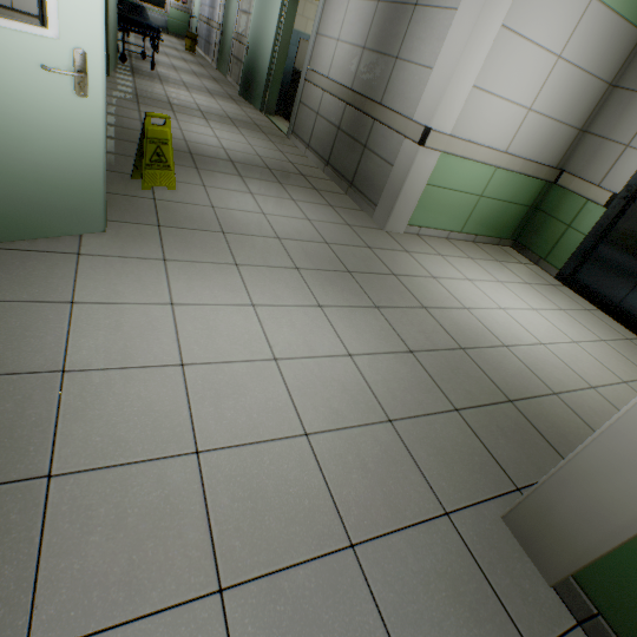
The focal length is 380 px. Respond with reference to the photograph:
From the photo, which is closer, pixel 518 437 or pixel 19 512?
pixel 19 512

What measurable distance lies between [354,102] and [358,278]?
9.81ft

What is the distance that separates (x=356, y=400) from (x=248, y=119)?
6707 millimetres

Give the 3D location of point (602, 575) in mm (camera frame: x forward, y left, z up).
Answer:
(1428, -1054, -952)

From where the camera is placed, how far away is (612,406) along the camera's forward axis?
285cm

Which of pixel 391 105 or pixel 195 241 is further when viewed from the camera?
pixel 391 105

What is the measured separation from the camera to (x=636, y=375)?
3.40m

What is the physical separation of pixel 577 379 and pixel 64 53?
3956 mm

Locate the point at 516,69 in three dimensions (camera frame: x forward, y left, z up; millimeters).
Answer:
(3748, -1973, 2494)

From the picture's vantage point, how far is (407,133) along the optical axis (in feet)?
13.1

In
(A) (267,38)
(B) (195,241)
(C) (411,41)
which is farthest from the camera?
(A) (267,38)

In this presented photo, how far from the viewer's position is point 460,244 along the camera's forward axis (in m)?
4.89

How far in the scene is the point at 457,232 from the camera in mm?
4914

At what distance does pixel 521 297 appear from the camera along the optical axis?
13.3ft

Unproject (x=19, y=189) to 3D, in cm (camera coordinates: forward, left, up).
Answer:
(206, 165, 72)

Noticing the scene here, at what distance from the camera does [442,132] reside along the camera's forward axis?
3849 millimetres

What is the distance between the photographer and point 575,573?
4.96 ft

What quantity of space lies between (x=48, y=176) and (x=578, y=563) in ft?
10.3

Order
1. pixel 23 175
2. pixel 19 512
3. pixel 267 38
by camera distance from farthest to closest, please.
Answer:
pixel 267 38 → pixel 23 175 → pixel 19 512

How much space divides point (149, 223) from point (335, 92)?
3.78 metres

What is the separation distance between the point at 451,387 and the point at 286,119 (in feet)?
25.4

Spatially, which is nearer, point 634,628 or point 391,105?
point 634,628

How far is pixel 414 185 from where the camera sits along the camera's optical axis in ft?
13.7
